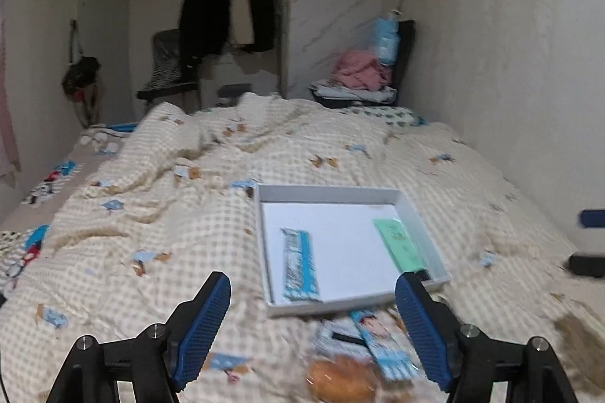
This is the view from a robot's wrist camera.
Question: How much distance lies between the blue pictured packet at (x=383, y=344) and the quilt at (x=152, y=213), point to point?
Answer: 40.9 cm

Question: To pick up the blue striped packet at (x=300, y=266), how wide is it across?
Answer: 3.6 cm

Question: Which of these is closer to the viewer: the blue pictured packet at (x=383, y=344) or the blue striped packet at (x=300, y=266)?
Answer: the blue pictured packet

